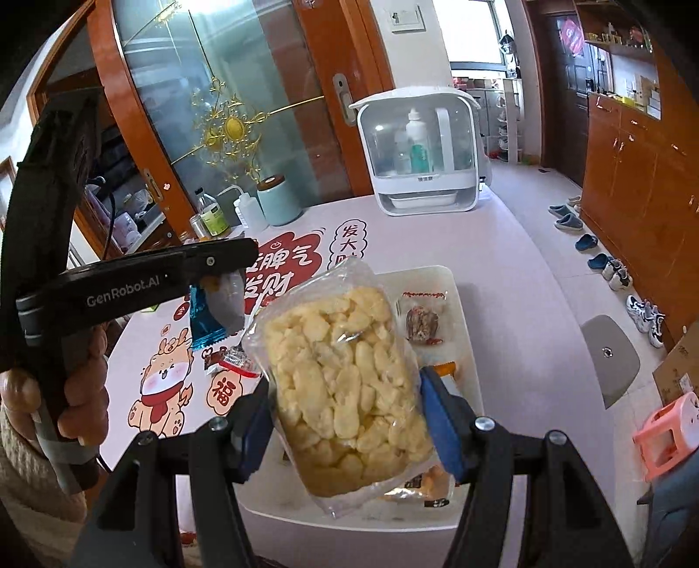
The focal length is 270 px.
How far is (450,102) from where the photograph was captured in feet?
1.321

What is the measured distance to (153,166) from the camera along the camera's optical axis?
696 mm

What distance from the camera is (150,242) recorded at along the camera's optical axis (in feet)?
4.568

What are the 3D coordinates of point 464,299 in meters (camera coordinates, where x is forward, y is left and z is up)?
(0.403, -0.184, 0.002)

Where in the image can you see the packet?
(214, 315)

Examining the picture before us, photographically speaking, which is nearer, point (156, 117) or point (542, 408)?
point (542, 408)

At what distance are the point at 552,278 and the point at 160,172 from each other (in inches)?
47.03

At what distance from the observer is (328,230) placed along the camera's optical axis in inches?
25.84

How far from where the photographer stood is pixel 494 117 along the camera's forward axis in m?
2.133

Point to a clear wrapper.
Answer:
(420, 321)

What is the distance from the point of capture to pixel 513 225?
0.494m

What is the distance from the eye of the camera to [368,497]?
0.285 ft

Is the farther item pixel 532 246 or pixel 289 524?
pixel 532 246

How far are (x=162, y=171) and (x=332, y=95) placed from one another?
0.660 metres

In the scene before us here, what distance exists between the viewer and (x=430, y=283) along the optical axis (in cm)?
36.1

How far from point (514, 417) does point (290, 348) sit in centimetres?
30.0

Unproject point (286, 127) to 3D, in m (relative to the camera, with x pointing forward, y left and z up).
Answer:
(0.646, 0.185, 0.508)

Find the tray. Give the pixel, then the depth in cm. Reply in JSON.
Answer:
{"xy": [437, 275], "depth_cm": 35.2}

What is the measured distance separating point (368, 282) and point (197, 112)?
2.917 feet
